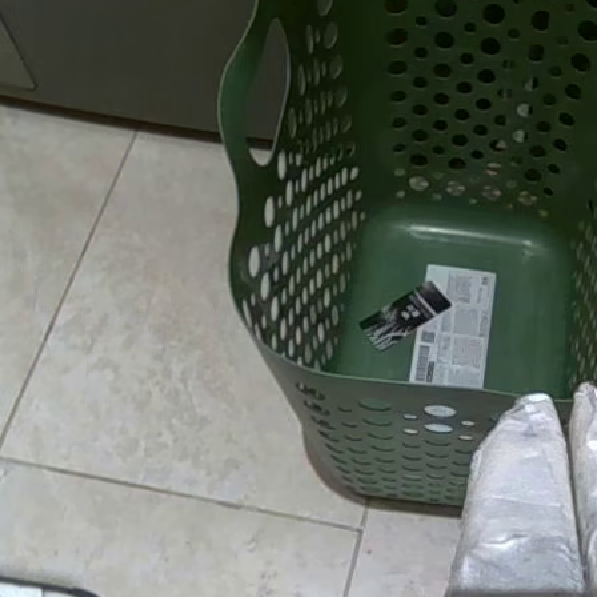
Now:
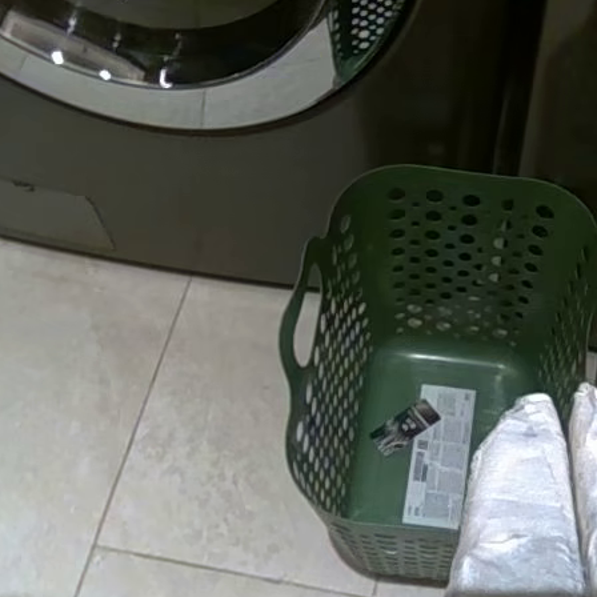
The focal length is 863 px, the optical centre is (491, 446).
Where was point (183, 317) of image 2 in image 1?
[124, 179]
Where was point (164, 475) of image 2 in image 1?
[92, 369]
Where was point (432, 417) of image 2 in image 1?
[440, 304]
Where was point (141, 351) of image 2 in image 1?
[69, 217]
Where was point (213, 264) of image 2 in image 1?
[163, 109]
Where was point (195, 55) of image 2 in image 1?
out of view
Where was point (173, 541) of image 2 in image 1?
[101, 453]
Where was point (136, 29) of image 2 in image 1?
out of view
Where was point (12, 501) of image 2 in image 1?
out of view
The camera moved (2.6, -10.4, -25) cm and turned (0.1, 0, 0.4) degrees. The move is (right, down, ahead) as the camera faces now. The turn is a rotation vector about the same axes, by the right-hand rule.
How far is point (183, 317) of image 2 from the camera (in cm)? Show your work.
Match in image 1: (124, 179)
Lens distortion: small
With the camera's turn undone = (124, 179) rotated by (-0.1, 0, -0.4) degrees = (122, 183)
Parallax in y = 183 - 317 = -134 px
Pixels from centre = 183 - 446 = -263 px
Depth = (focal length × move down - pixels from centre × move ahead) / parallax = (863 × (-10.4) - (-263) × (-25)) / (-134) = (-8975.2 - 6575) / (-134) = -15550.2 / (-134) = 116.0 cm
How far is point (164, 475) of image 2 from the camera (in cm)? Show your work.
Match in image 1: (92, 369)
Lens distortion: small
With the camera's turn undone = (92, 369) rotated by (-0.1, 0, -0.4) degrees = (92, 373)
Parallax in y = 373 - 475 = -102 px
Pixels from centre = 373 - 446 = -73 px
Depth = (focal length × move down - pixels from centre × move ahead) / parallax = (863 × (-10.4) - (-73) × (-25)) / (-102) = (-8975.2 - 1825) / (-102) = -10800.2 / (-102) = 105.9 cm
